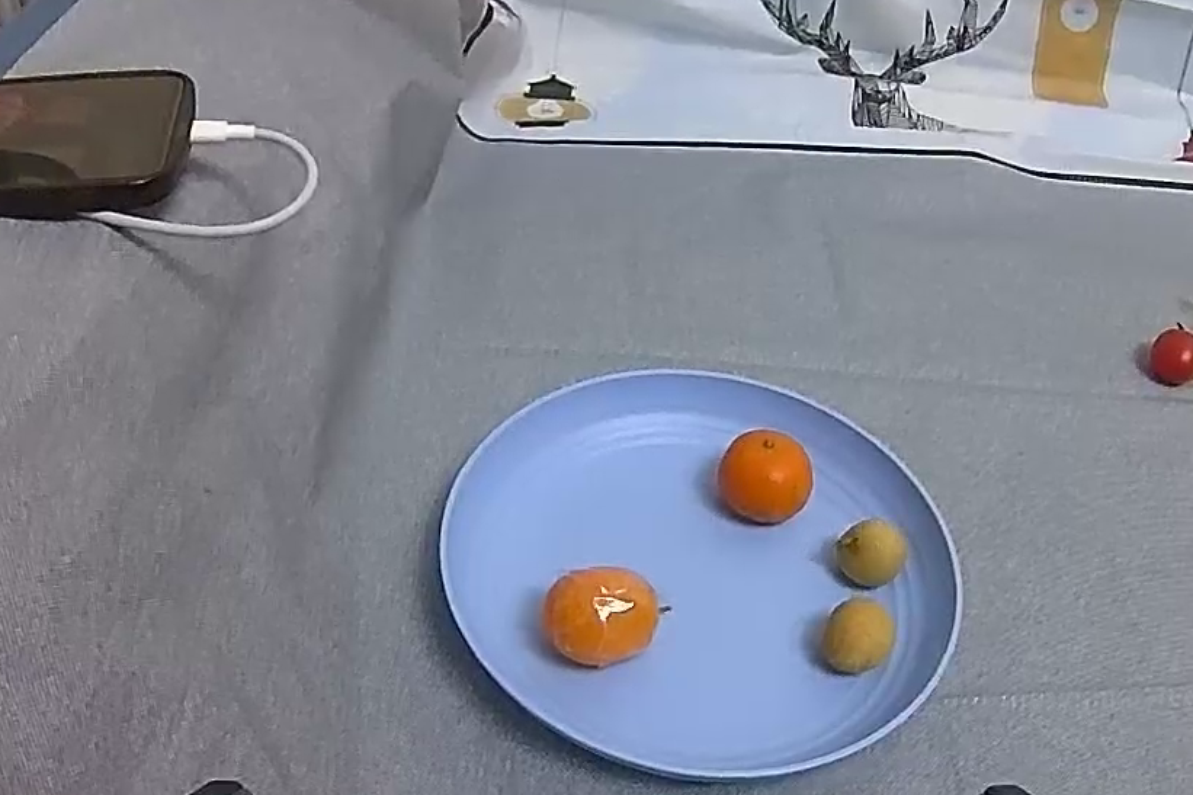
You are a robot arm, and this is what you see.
If a banner gradually covered the image from the top down, which of the small yellow fruit @ (x=874, y=548) or the black phone would be hidden first?
A: the small yellow fruit B: the black phone
B
Poking the small yellow fruit @ (x=874, y=548) so it drifts toward the black phone: right or left side, as the camera sees it?
A: right B: left
A
A curtain is raised over the photo from its bottom edge. Which of the small yellow fruit @ (x=874, y=548) or the black phone gets covered first?
A: the small yellow fruit B: the black phone
A
To help someone find the black phone, should I tell them to look right of the small yellow fruit @ (x=874, y=548) in the image?
A: yes B: no
B
